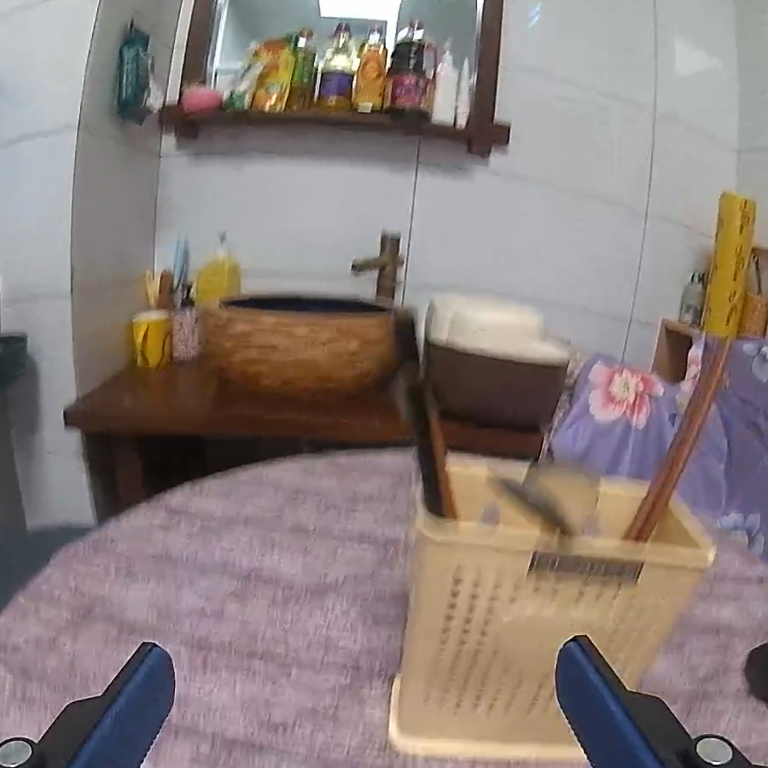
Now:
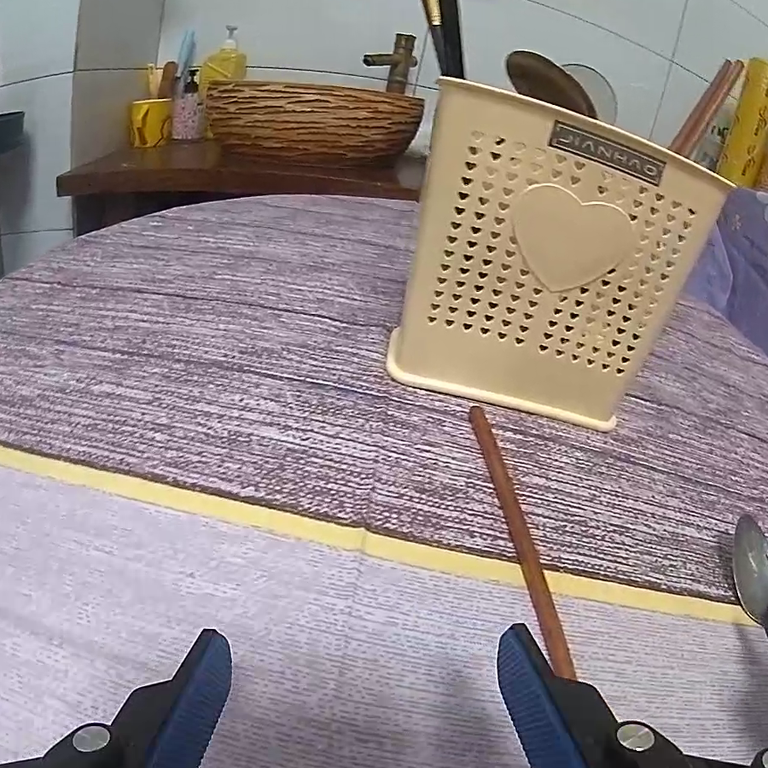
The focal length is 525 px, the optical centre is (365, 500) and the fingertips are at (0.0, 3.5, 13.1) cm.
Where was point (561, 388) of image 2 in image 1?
[547, 735]
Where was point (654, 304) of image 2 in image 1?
[636, 648]
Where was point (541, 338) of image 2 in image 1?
[527, 705]
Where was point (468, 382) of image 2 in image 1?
[462, 741]
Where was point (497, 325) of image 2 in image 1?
[484, 705]
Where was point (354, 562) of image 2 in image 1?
out of view
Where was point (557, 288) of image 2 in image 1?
[538, 675]
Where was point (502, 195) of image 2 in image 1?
[485, 614]
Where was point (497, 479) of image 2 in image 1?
out of view
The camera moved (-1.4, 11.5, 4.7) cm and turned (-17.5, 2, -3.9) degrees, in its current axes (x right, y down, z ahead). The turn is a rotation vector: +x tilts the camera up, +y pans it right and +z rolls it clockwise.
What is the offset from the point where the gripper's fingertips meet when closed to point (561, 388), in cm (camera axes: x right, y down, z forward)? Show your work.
In image 1: (547, 735)
Lens distortion: too large to triangulate
Depth: about 25.8 cm
Right of the camera: about 10.3 cm
Down from the camera: about -5.9 cm
From the fingertips = (right, down, depth) - fingertips = (10.3, -5.9, 25.8) - (0.0, 3.5, 13.1) = (10.3, -9.4, 12.7) cm
If I closed now, would that point be between the fingertips? no
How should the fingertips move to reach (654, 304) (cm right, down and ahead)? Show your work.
In image 1: (636, 648)
Lens distortion: too large to triangulate
Depth: about 21.3 cm
Right of the camera: about 14.0 cm
Down from the camera: about -9.5 cm
From the fingertips = (right, down, depth) - fingertips = (14.0, -9.5, 21.3) - (0.0, 3.5, 13.1) = (14.0, -13.0, 8.2) cm
If I closed now, would that point be between the fingertips? no
